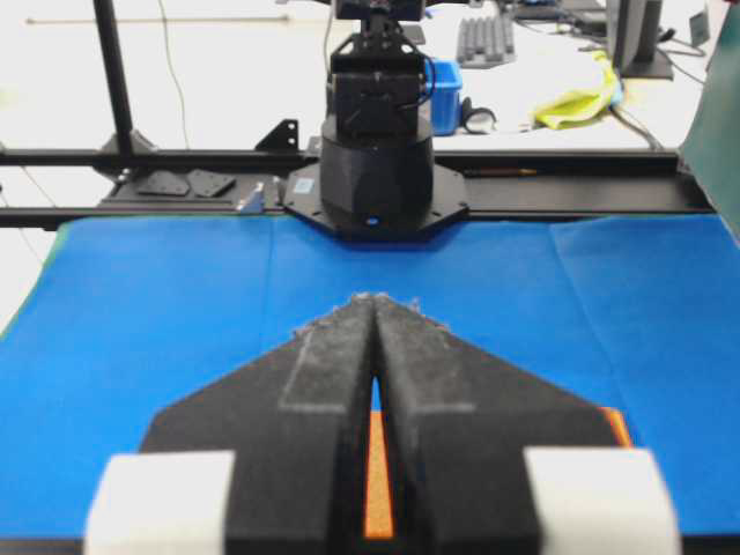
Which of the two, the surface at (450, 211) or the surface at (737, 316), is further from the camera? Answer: The surface at (450, 211)
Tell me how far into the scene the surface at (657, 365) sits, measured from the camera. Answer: Around 56.3 centimetres
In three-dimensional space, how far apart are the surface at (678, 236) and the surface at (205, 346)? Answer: Around 45.0 centimetres
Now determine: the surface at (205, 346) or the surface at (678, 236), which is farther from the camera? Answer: The surface at (678, 236)
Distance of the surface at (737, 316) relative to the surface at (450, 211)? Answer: Around 26.2 centimetres
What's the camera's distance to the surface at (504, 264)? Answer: Around 67.8 centimetres
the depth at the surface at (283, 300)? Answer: Around 63.2 centimetres
